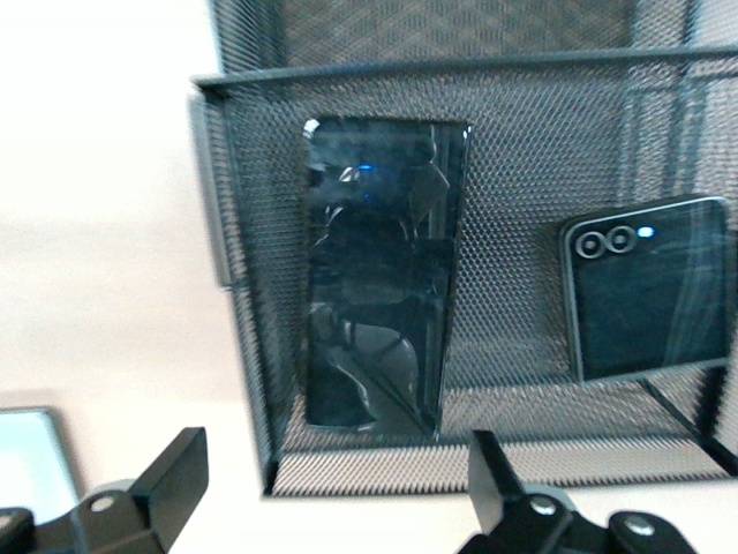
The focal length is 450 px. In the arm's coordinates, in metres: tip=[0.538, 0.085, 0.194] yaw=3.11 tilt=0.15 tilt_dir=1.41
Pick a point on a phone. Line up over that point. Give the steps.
Phone: pixel (647, 268)
Where the gripper would land: (350, 369)
Error right in the image ≈ 0.136 m
Error up in the image ≈ 0.050 m
Image right, in the arm's axes = (cos(yaw), sin(yaw)) = (cos(3.11), sin(3.11)) = (-1.000, 0.032)
Image up, in the arm's axes = (-sin(yaw), cos(yaw)) = (-0.032, -1.000)
Move = error right × image right + error up × image up = 0.136 × (-1.000, 0.032) + 0.050 × (-0.032, -1.000) = (-0.138, -0.046) m
New position = tip + move = (0.538, 0.085) + (-0.138, -0.046) = (0.400, 0.039) m
Distance to move = √((-0.138)² + (-0.046)²) = 0.145 m
Already lined up (within 0.02 m)? 0.145 ≥ 0.02, so no
